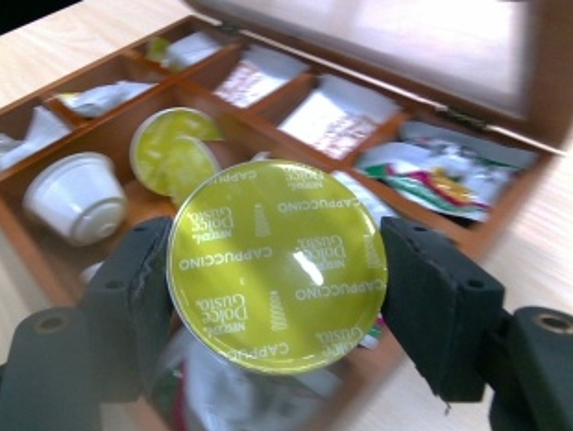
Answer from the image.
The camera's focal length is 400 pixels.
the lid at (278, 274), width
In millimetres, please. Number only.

46

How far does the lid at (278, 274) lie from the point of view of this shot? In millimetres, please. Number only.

83

